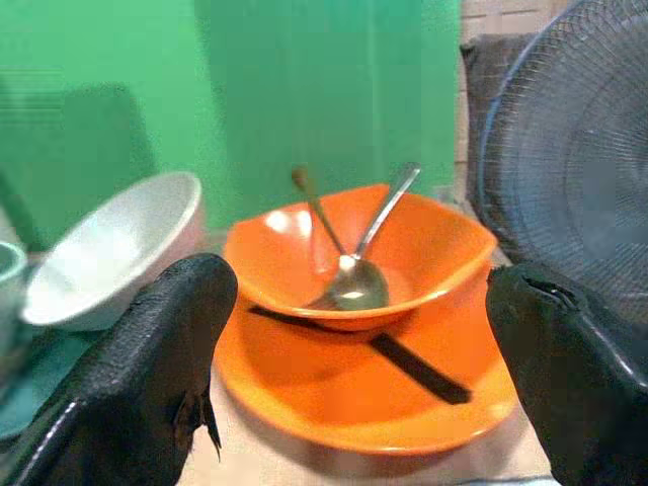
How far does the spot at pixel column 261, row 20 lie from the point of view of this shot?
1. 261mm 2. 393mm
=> 2
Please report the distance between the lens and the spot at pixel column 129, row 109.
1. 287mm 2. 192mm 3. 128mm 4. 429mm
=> 4
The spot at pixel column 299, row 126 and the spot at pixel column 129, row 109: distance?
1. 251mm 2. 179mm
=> 2
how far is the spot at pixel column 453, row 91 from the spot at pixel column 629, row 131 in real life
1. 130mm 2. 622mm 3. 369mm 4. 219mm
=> 4
